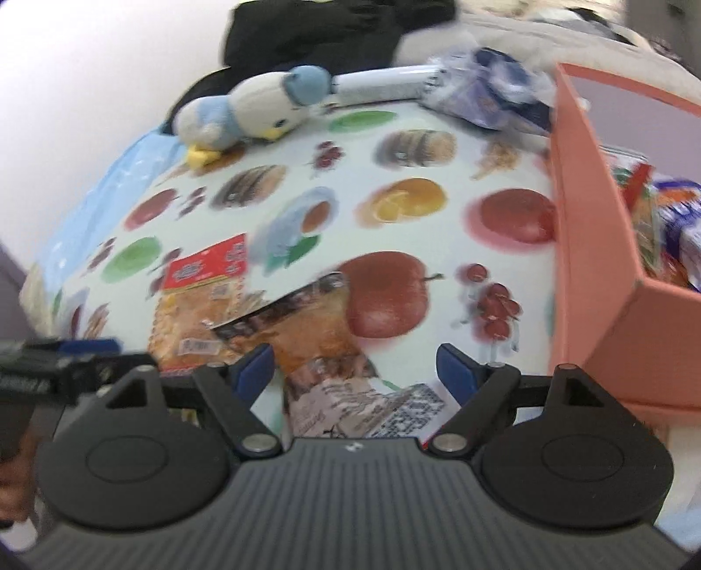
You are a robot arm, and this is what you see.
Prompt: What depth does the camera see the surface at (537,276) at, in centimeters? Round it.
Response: 22

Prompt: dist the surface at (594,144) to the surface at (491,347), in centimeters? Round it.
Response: 14

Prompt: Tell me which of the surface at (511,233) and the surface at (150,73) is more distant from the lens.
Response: surface at (150,73)

